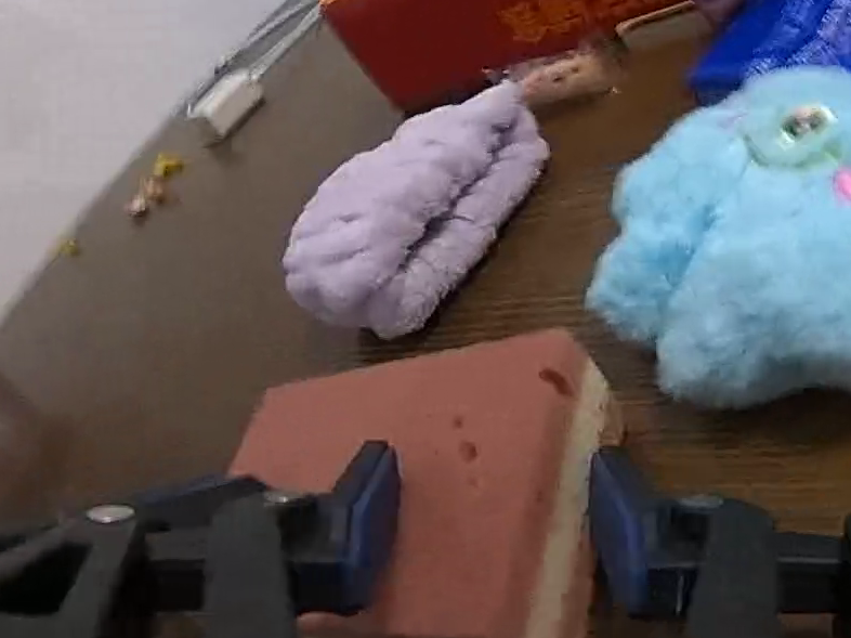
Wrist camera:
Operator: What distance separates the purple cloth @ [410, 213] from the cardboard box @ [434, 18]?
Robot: Around 150 millimetres.
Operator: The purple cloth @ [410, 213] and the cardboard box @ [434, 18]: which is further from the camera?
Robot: The cardboard box.
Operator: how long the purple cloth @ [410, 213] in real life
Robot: Around 107 millimetres.
